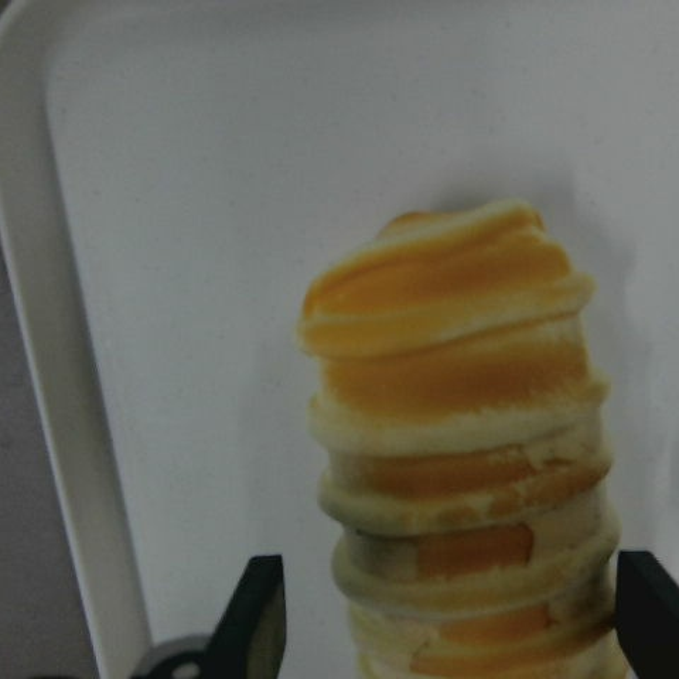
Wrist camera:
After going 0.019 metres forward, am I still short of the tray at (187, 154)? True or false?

false

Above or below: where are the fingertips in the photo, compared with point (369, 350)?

The fingertips appear below point (369, 350) in the photo.

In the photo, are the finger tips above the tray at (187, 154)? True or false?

False.

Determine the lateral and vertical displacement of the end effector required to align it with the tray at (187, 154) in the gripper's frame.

It's 0.06 metres left and 0.10 metres up.

